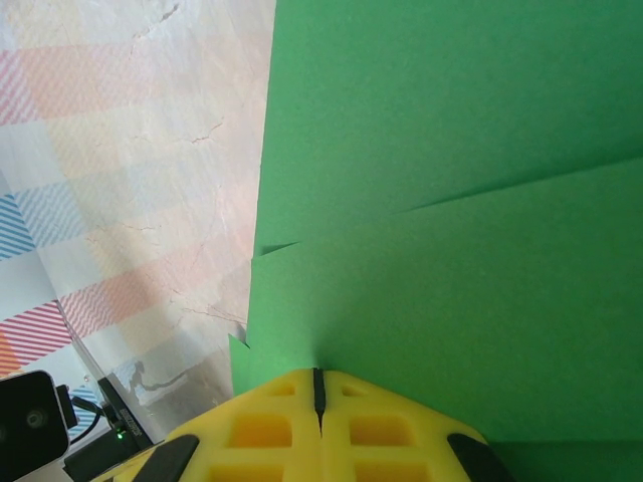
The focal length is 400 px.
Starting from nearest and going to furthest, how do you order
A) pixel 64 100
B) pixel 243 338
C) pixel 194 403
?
1. pixel 243 338
2. pixel 64 100
3. pixel 194 403

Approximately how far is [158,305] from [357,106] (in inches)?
6.04

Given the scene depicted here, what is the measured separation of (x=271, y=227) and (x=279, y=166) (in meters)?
0.016

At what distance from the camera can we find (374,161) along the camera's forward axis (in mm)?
60

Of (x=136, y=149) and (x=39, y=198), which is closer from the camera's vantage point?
(x=136, y=149)

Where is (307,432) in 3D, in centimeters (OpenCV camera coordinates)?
(-0.1, 3.1, 6.4)

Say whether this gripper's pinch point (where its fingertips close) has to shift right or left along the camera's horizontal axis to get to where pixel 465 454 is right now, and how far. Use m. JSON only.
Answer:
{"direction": "right", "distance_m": 0.020}

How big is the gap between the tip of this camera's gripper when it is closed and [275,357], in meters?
0.018

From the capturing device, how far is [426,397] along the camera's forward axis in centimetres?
7.1

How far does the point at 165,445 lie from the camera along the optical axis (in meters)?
0.061

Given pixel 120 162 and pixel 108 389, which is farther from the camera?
pixel 108 389

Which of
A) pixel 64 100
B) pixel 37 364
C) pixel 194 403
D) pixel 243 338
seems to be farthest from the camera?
pixel 37 364

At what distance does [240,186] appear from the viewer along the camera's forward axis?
0.091 m

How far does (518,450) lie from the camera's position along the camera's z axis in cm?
6.0

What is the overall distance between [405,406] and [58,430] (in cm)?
18.7

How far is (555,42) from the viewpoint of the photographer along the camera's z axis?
0.038m

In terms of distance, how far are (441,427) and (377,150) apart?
0.046m

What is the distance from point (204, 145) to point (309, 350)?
0.182ft

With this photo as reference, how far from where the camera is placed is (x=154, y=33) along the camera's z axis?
0.307ft

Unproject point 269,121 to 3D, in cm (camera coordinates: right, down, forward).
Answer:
(-0.9, -2.3, 7.4)

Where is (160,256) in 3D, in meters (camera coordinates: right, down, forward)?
(-0.060, 0.005, 0.152)

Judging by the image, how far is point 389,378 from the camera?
76 mm

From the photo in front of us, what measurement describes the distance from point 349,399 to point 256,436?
0.060 feet

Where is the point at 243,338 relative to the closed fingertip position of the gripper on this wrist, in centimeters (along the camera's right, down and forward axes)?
(-2.4, -0.5, 3.0)

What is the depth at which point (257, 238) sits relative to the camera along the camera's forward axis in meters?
0.094

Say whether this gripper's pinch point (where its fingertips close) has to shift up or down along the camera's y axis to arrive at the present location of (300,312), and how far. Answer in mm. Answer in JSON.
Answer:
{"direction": "up", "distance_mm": 19}

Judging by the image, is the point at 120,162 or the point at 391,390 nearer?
the point at 391,390
